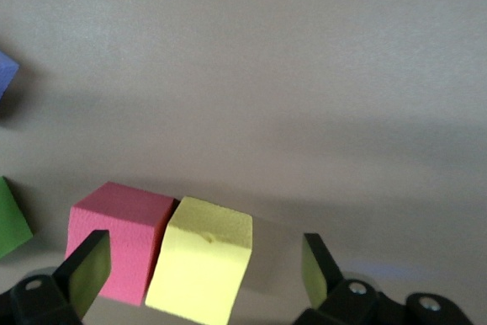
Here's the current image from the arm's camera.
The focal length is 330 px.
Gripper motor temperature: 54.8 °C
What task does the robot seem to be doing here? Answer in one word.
Grasping
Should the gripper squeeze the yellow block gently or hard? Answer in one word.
Gently
Tell me if the red block at (119, 241) is further right than the fingers. Answer yes or no.
No.
gripper pushed 5 in where it points... still short of the red block at (119, 241)? Answer yes or no.
No.
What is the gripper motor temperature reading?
The gripper motor temperature is 54.8 °C.
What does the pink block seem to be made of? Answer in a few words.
Soft foam
